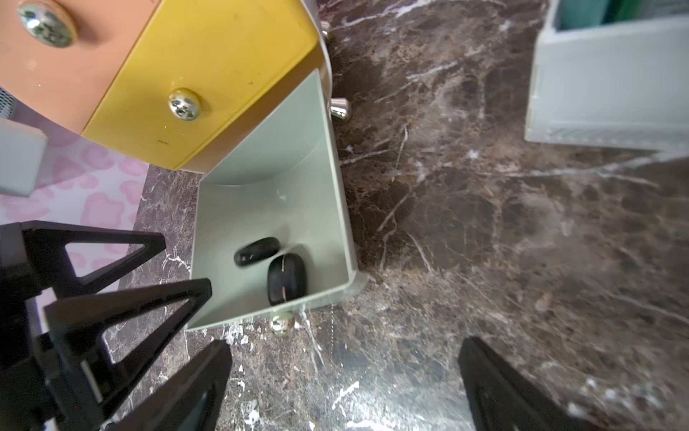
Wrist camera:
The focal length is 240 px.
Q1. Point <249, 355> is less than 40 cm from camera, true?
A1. yes

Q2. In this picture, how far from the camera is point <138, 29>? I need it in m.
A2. 0.151 m

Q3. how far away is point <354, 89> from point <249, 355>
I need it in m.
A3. 0.320 m

